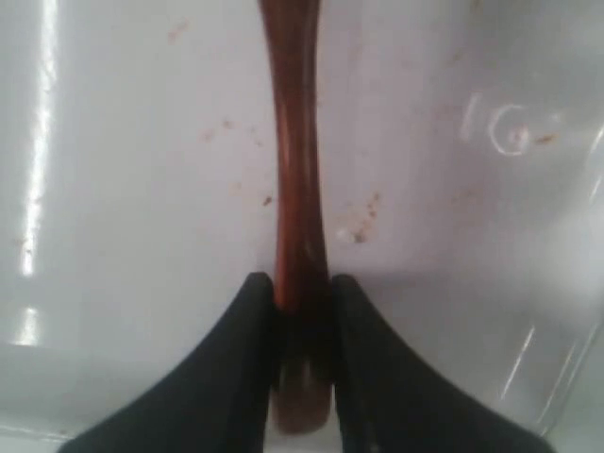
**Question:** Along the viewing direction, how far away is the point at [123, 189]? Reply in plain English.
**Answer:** Along the camera's viewing axis, the point at [123, 189] is 12.7 centimeters out.

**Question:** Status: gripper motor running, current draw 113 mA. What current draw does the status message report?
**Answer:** The status message reports a current draw of 113 mA.

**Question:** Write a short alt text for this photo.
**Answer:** A blurry close-up of dark gripper fingers around a slim reddish-brown object over a stained, pale surface.

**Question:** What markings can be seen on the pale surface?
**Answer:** It has scattered small reddish-brown spots and smears.

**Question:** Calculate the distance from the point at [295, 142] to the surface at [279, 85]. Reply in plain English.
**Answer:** The surface at [279, 85] lies at a distance from the point at [295, 142] of about 1.3 centimeters.

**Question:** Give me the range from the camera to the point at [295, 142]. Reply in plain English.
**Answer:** The distance from the camera to the point at [295, 142] comes out to 10.1 centimeters.

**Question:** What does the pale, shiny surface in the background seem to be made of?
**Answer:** Possibly smooth plastic

